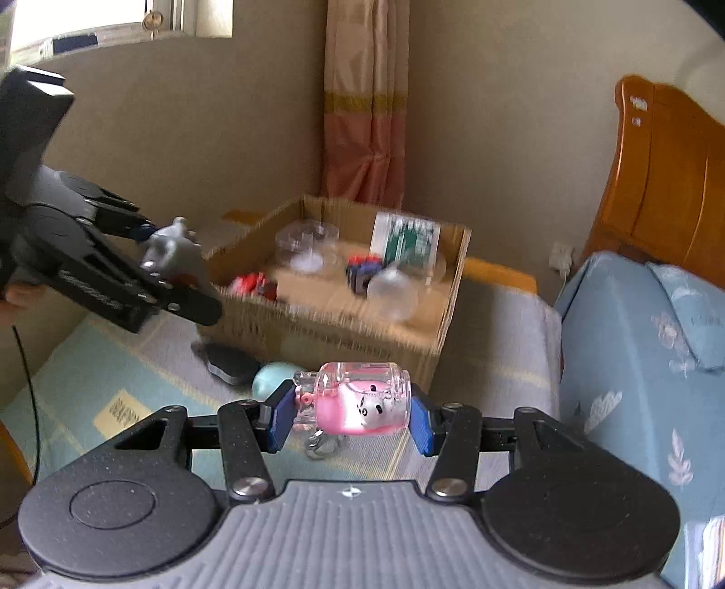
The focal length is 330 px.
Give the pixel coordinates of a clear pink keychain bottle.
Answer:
(359, 402)

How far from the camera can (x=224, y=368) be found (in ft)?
0.999

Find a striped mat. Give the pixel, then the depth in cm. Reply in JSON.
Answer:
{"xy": [493, 357], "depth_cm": 34.4}

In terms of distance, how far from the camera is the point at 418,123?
103.3 centimetres

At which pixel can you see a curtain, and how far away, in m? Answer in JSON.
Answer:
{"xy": [365, 100], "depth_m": 0.752}

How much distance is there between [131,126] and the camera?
38.0 centimetres

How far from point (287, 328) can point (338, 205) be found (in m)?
0.249

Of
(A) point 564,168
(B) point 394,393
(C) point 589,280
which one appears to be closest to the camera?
(B) point 394,393

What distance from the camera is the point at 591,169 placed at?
86.1 cm

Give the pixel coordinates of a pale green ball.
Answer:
[272, 378]

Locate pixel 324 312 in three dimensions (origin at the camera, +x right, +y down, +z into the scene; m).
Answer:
(-0.028, 0.002, 0.363)

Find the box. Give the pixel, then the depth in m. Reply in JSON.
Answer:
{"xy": [345, 331], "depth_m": 0.260}

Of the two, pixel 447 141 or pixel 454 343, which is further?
pixel 447 141

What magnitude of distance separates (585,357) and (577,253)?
0.532m

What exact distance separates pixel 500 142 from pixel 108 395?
1215 millimetres

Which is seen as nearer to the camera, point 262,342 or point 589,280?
point 262,342

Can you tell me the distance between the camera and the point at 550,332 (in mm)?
390

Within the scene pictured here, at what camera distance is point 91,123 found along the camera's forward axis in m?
0.312

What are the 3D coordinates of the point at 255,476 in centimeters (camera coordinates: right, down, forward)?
(-1.9, 3.3, 6.0)

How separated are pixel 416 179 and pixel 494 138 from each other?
1.080 ft

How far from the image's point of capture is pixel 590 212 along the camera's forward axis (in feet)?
3.106

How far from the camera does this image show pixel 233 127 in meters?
0.592
